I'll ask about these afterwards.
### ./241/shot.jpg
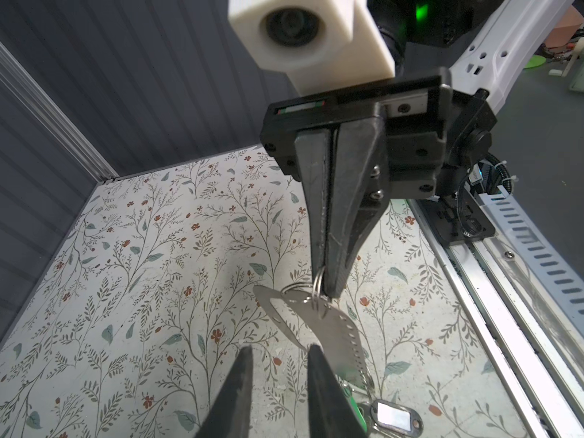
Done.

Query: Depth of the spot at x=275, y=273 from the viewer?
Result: Around 14.9 in.
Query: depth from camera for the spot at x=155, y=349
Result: Roughly 13.4 in.
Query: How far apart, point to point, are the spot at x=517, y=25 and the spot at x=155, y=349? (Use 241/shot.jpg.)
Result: Best guess: 22.4 in.
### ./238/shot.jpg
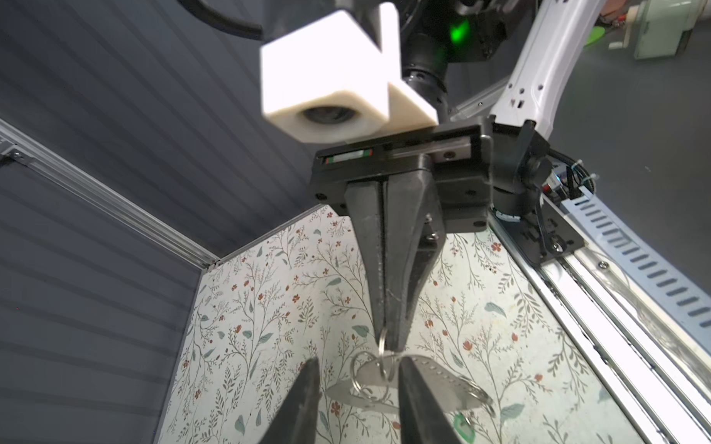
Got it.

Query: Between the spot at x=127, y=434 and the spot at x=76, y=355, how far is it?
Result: 6.7 in
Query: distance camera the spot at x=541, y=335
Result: I'd estimate 12.3 in.
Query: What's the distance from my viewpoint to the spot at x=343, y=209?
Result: About 7.3 in.
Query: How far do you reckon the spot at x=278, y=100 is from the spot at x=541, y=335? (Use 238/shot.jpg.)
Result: Around 14.9 in, point to point.
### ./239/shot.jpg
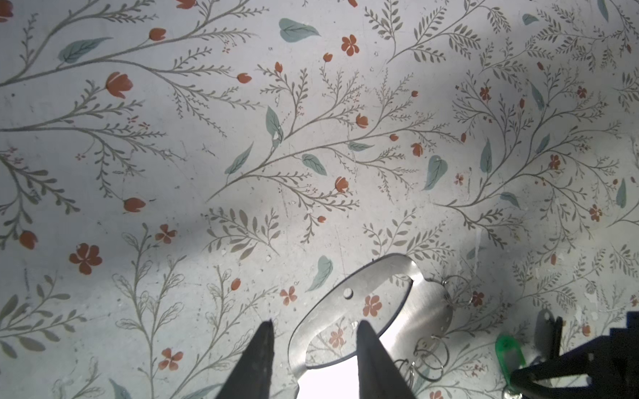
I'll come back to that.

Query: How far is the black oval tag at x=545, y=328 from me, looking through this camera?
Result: The black oval tag at x=545, y=328 sits about 9.7 in away.
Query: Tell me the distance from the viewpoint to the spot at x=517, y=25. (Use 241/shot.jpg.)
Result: It's roughly 10.7 in from the lens.
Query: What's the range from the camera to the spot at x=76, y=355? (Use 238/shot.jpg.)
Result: Its depth is about 18.7 in.
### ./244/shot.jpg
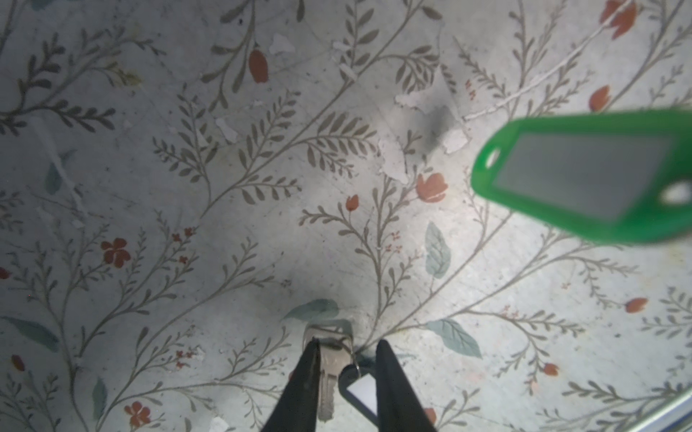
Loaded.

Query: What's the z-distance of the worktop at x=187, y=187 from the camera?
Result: Depth: 4.1 in.
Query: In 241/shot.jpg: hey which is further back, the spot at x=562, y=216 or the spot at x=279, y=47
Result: The spot at x=562, y=216, it's more distant.
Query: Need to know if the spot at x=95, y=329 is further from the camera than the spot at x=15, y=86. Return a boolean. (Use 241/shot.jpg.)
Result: false
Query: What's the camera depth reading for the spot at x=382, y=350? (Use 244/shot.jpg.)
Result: Maybe 3.4 in.
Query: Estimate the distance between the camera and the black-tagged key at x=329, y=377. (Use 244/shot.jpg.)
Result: It's roughly 4.3 in from the lens.
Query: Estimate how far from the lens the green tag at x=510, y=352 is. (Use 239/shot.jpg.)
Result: 9.0 in, roughly.
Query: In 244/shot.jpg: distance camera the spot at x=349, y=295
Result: Close to 4.4 in.
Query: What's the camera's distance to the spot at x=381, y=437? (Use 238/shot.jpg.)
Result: 13.0 in from the camera.
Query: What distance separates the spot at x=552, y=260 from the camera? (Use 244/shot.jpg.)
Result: Approximately 4.1 in.
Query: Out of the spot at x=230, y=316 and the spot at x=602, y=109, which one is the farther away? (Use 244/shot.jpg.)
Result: The spot at x=230, y=316 is the more distant one.
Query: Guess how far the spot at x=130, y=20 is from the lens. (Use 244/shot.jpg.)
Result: Somewhere near 3.6 in.
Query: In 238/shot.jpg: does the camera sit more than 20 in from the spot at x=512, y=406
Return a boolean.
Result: false
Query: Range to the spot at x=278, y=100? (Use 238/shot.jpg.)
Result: The camera is 2.9 in from the spot at x=278, y=100.
